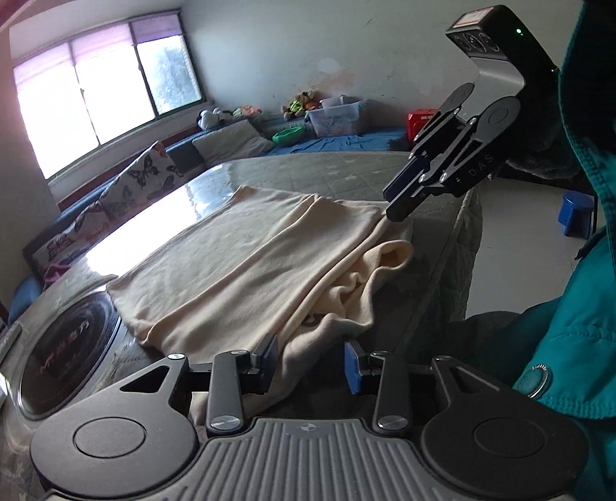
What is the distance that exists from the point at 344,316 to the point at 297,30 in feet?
8.22

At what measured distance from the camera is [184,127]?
248.0 centimetres

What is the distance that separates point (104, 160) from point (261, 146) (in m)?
1.47

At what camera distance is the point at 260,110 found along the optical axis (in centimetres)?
241.1

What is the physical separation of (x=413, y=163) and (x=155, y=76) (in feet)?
10.54

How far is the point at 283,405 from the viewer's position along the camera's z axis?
0.493 ft

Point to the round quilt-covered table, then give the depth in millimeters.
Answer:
[346,173], 436 millimeters

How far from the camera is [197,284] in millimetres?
271

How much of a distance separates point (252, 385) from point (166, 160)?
81.98 inches

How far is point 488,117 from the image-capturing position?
0.16 metres

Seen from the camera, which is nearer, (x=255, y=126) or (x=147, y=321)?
(x=147, y=321)

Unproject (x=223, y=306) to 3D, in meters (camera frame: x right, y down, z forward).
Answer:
(-0.066, 0.028, 0.211)

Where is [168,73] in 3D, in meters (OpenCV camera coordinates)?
(-1.511, -2.126, 2.241)

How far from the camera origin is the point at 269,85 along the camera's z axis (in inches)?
87.43

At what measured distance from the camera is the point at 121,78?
1860 millimetres

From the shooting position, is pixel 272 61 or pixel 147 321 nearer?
pixel 147 321

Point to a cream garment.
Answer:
(246, 262)

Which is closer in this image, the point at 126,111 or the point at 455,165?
the point at 455,165

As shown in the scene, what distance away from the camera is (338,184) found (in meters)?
0.41
